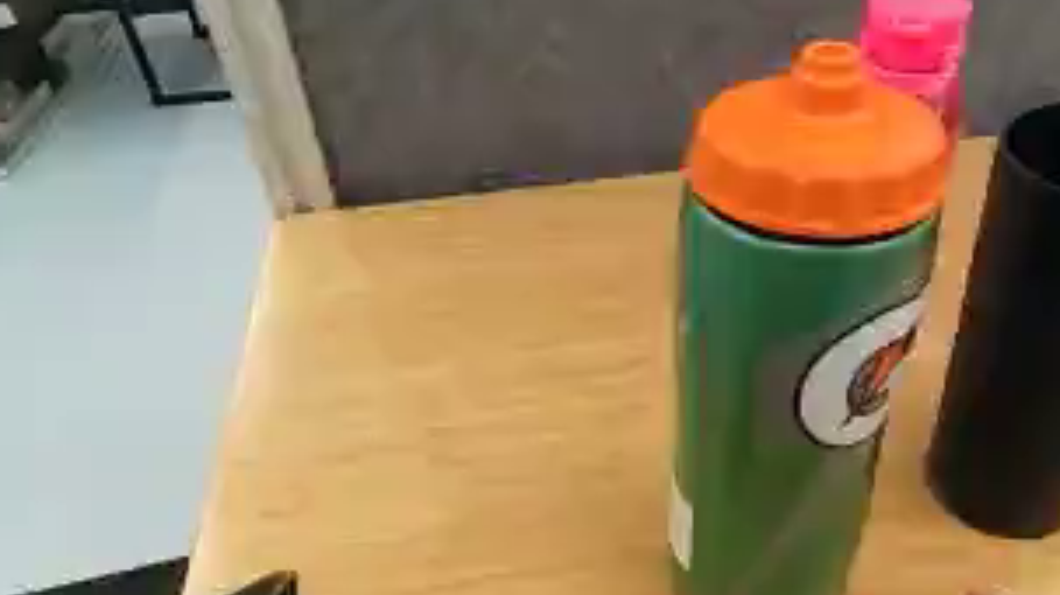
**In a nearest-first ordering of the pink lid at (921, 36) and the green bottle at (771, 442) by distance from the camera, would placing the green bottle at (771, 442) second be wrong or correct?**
Wrong

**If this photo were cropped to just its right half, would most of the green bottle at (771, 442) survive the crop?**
Yes

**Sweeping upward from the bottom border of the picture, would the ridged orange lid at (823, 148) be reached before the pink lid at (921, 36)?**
Yes

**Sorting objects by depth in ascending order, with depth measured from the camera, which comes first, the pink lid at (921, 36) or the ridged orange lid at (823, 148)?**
The ridged orange lid

